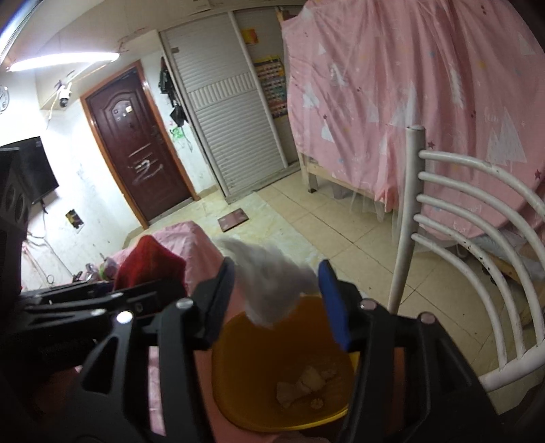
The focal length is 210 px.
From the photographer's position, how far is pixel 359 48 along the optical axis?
0.778 m

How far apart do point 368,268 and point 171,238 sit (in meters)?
1.006

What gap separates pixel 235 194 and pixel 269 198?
42.0 cm

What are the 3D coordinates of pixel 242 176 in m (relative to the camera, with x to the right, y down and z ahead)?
(-0.350, -0.409, 2.170)

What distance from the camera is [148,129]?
6.961 feet

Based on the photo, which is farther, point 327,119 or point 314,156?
point 314,156

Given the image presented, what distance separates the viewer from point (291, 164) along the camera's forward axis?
2.363 m

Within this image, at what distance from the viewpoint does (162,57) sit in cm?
138.9

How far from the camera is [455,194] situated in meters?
0.653

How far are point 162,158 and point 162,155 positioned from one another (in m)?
0.045

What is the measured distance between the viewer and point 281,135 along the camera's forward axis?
86.16 inches

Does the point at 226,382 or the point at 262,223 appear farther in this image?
the point at 262,223

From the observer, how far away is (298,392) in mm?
316

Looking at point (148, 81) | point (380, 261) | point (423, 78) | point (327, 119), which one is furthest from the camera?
point (148, 81)

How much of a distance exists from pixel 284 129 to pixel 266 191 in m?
0.718

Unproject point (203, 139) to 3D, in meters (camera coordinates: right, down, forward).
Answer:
(-0.688, -0.722, 1.831)

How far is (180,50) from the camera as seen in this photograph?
1.360 meters
